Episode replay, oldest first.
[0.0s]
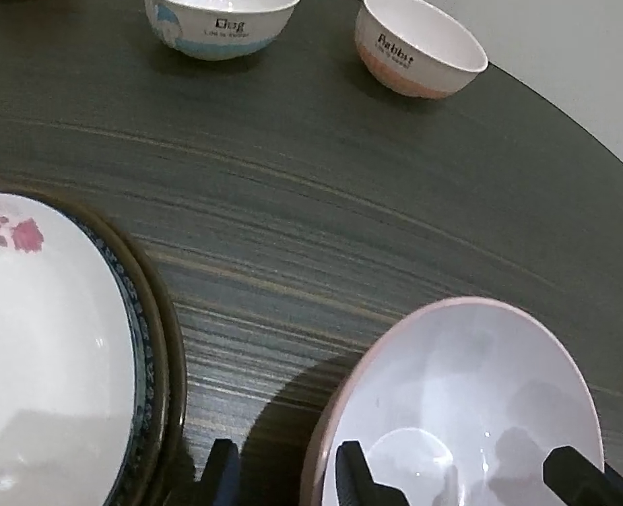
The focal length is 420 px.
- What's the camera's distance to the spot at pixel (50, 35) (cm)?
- Roughly 27.3 cm
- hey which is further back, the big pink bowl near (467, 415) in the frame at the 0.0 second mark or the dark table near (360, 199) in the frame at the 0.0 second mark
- The dark table
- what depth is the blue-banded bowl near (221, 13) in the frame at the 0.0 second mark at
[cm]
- Roughly 23.0 cm
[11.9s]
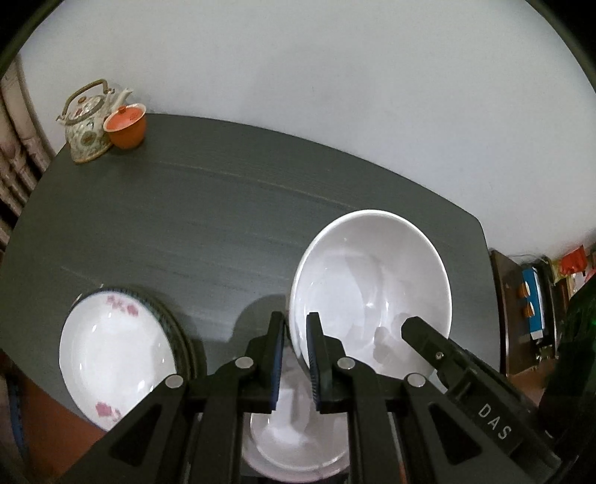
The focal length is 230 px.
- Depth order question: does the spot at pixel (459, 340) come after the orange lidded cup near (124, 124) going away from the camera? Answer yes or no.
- Yes
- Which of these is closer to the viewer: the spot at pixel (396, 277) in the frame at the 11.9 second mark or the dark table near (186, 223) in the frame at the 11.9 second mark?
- The spot at pixel (396, 277) in the frame at the 11.9 second mark
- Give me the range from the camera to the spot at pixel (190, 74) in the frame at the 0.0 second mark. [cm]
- Roughly 28.5 cm
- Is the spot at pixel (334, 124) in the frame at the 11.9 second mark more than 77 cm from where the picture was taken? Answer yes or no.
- No
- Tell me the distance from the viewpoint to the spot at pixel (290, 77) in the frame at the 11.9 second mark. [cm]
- Roughly 32.6 cm
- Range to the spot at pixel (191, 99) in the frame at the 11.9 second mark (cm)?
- Roughly 36.6 cm
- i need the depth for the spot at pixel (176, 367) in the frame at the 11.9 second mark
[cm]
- Roughly 22.0 cm
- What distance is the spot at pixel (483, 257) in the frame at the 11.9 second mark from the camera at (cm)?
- Roughly 48.5 cm
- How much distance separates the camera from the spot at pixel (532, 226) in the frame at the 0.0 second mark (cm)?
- Roughly 33.1 cm
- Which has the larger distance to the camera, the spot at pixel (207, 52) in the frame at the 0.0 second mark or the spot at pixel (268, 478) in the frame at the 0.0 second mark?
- The spot at pixel (207, 52) in the frame at the 0.0 second mark
